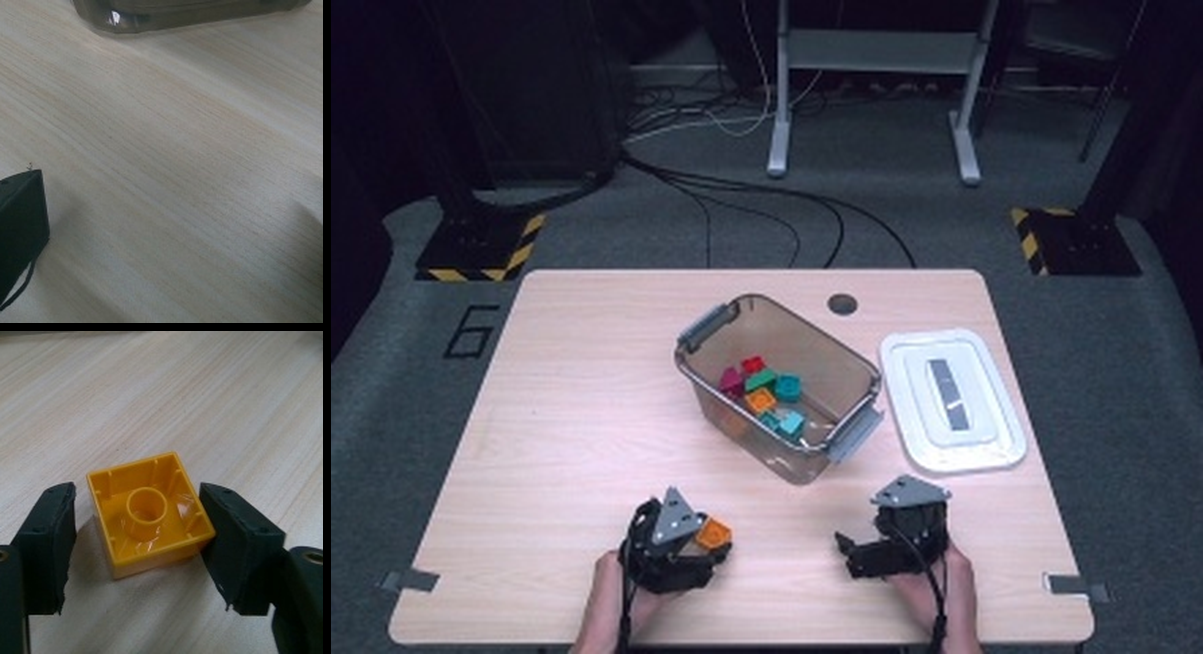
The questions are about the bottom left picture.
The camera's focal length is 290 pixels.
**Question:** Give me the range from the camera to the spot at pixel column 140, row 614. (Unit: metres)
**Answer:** 0.099

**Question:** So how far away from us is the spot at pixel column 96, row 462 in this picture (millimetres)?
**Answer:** 124

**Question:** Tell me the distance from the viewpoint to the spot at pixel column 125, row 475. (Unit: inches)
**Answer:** 3.7

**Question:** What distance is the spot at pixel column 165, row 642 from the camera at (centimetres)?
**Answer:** 9.6

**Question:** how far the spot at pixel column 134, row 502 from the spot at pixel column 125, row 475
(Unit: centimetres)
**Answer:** 0.9

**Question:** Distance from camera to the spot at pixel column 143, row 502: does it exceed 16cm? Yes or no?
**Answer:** no

